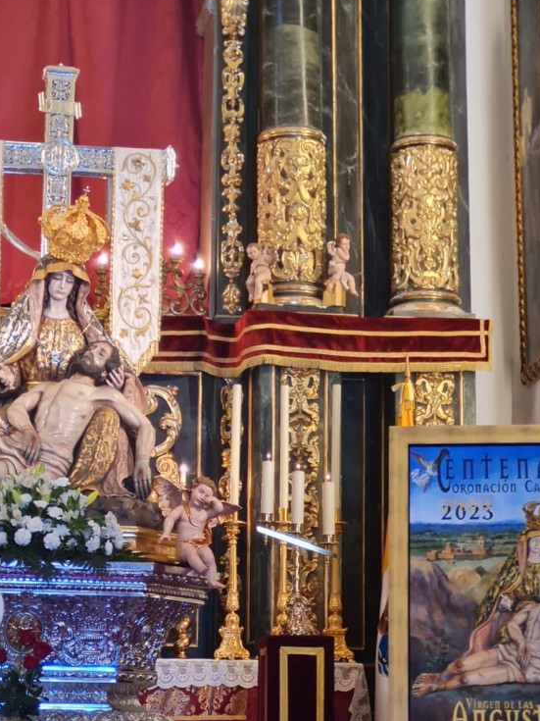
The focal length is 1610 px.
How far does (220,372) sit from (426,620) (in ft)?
13.2

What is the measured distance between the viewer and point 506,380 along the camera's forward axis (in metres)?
10.0

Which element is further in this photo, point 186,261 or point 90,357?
point 186,261

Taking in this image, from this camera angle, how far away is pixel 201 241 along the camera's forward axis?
10.3 metres

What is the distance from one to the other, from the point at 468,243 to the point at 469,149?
0.66 m

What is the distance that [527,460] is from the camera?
5964 mm

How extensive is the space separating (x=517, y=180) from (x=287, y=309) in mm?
1773

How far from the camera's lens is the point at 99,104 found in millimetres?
10659

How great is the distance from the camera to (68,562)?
7.00 m

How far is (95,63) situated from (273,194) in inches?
71.1

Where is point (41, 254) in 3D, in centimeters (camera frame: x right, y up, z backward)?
(-128, 59, -899)

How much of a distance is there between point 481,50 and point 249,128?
1.62m

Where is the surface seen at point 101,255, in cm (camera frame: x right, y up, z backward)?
(-102, 64, -977)

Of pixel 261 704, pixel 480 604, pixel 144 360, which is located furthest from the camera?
pixel 144 360

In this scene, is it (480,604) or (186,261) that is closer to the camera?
(480,604)

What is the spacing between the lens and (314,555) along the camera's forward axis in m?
9.21

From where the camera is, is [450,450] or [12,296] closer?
[450,450]

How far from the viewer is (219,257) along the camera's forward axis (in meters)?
10.00

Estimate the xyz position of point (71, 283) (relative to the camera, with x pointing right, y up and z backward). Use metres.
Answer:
(-1.03, 0.40, -8.37)

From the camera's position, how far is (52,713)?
6.88 metres

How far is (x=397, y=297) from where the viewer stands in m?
9.79

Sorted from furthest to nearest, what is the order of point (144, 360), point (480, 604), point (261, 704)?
1. point (144, 360)
2. point (261, 704)
3. point (480, 604)

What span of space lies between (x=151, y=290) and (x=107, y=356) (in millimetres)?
1121
